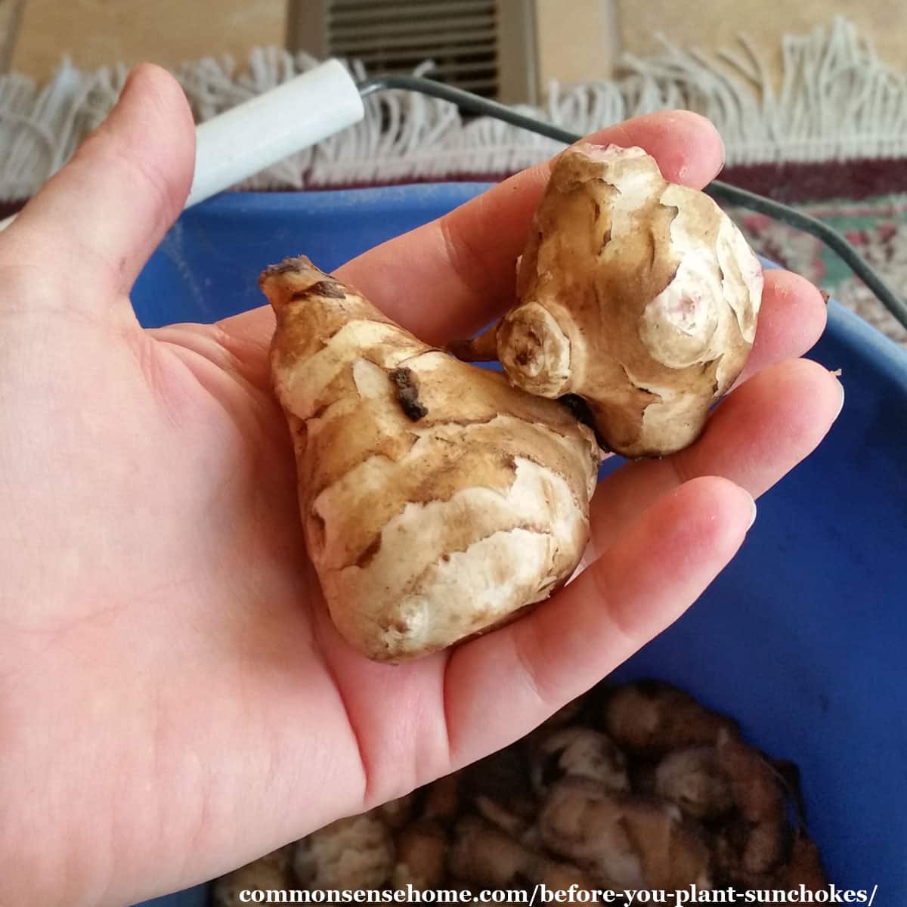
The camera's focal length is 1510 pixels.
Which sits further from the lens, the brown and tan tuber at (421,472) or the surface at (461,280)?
the surface at (461,280)
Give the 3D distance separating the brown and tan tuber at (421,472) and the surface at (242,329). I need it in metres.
~0.083 metres
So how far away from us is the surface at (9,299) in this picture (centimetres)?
~25.0 centimetres
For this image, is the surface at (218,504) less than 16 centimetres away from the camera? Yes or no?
no
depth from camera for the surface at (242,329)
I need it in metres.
~0.299 metres
